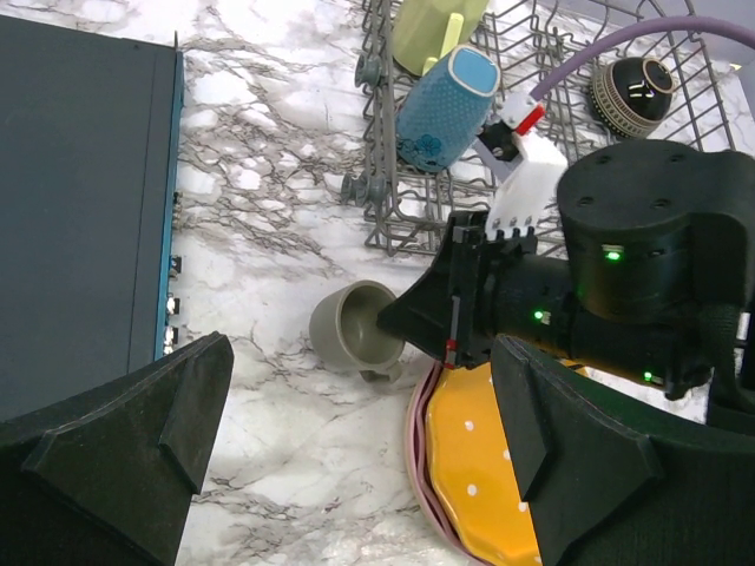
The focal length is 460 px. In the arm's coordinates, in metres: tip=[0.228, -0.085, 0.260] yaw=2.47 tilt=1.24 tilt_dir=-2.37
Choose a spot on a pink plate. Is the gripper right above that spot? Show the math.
Pink plate: at (415, 451)
Spot straight below the gripper: (267, 412)
Gap right in the picture ≈ 0.109 m
Gap up in the picture ≈ -0.030 m
Picture right, in the arm's axes = (cos(yaw), sin(yaw)) = (cos(2.47), sin(2.47)) = (-0.783, 0.622)
Picture up, in the arm's axes = (-sin(yaw), cos(yaw)) = (-0.622, -0.783)
Move = gap right × picture right + gap up × picture up = 0.109 × (-0.783, 0.622) + (-0.030) × (-0.622, -0.783) = (-0.067, 0.091) m
Target = tip + move = (0.228, -0.085) + (-0.067, 0.091) = (0.161, 0.006) m
Distance to move = √((-0.067)² + 0.091²) = 0.113 m
Lined up (within 0.02 m)? 0.113 ≥ 0.02, so no
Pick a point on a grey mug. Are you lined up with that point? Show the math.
Grey mug: at (353, 327)
Spot straight below the gripper: (267, 412)
Gap right in the picture ≈ 0.060 m
Gap up in the picture ≈ 0.066 m
Picture right, in the arm's axes = (cos(yaw), sin(yaw)) = (cos(2.47), sin(2.47)) = (-0.783, 0.622)
Picture up, in the arm's axes = (-sin(yaw), cos(yaw)) = (-0.622, -0.783)
Move = gap right × picture right + gap up × picture up = 0.060 × (-0.783, 0.622) + 0.066 × (-0.622, -0.783) = (-0.088, -0.014) m
Target = tip + move = (0.228, -0.085) + (-0.088, -0.014) = (0.140, -0.099) m
Distance to move = √((-0.088)² + (-0.014)²) = 0.089 m
Lined up (within 0.02 m)? 0.089 ≥ 0.02, so no
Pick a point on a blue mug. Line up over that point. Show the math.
Blue mug: at (442, 106)
Spot straight below the gripper: (267, 412)
Gap right in the picture ≈ 0.121 m
Gap up in the picture ≈ 0.259 m
Picture right, in the arm's axes = (cos(yaw), sin(yaw)) = (cos(2.47), sin(2.47)) = (-0.783, 0.622)
Picture up, in the arm's axes = (-sin(yaw), cos(yaw)) = (-0.622, -0.783)
Move = gap right × picture right + gap up × picture up = 0.121 × (-0.783, 0.622) + 0.259 × (-0.622, -0.783) = (-0.256, -0.128) m
Target = tip + move = (0.228, -0.085) + (-0.256, -0.128) = (-0.028, -0.213) m
Distance to move = √((-0.256)² + (-0.128)²) = 0.286 m
Lined up before moving (within 0.02 m)? 0.286 ≥ 0.02, so no
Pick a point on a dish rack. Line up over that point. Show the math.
Dish rack: at (380, 189)
Spot straight below the gripper: (267, 412)
Gap right in the picture ≈ 0.062 m
Gap up in the picture ≈ 0.162 m
Picture right, in the arm's axes = (cos(yaw), sin(yaw)) = (cos(2.47), sin(2.47)) = (-0.783, 0.622)
Picture up, in the arm's axes = (-sin(yaw), cos(yaw)) = (-0.622, -0.783)
Move = gap right × picture right + gap up × picture up = 0.062 × (-0.783, 0.622) + 0.162 × (-0.622, -0.783) = (-0.149, -0.088) m
Target = tip + move = (0.228, -0.085) + (-0.149, -0.088) = (0.079, -0.173) m
Distance to move = √((-0.149)² + (-0.088)²) = 0.173 m
Lined up before moving (within 0.02 m)? 0.173 ≥ 0.02, so no
